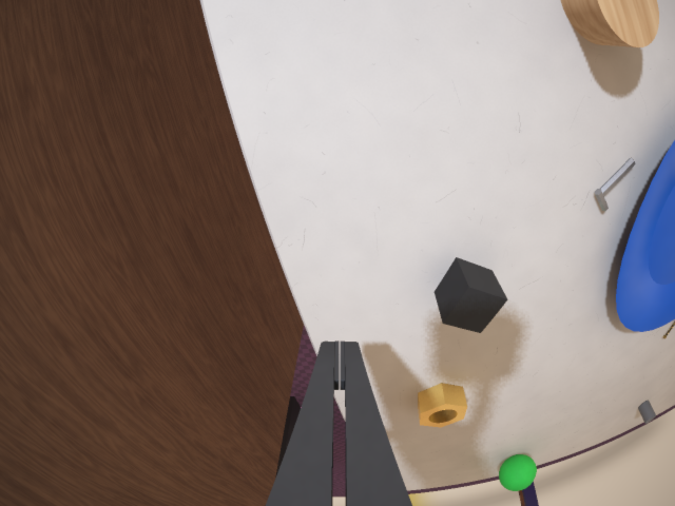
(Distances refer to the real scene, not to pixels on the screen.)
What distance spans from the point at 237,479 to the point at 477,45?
558 millimetres

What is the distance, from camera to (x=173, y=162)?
37.4cm

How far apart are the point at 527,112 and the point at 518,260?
85mm

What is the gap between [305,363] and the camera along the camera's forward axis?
164.1cm

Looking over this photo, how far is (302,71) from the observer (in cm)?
11.7

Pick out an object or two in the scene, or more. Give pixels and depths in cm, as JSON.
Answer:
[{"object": "ball", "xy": [517, 472], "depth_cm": 29.8}, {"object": "hex key", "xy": [613, 182], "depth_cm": 12.4}, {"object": "block", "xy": [468, 296], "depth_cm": 14.4}, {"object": "nut", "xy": [441, 401], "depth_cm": 21.4}, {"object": "cylinder", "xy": [601, 28], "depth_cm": 7.3}]

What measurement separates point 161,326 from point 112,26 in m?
0.37

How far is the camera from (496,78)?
111mm

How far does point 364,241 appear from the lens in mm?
161

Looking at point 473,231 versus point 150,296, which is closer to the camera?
point 473,231

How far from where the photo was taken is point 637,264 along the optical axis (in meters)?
0.14

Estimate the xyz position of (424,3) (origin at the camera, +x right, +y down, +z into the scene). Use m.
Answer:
(0.036, -0.103, 0.097)

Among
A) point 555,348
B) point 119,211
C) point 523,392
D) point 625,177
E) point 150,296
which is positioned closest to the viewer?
point 625,177

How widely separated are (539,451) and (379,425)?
451 millimetres

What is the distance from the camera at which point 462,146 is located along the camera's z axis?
130mm

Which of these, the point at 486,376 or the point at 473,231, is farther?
the point at 486,376

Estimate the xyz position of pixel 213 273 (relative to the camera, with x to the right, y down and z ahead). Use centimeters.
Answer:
(-18.8, 3.1, 45.0)

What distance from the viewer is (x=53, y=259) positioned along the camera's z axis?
0.18 meters
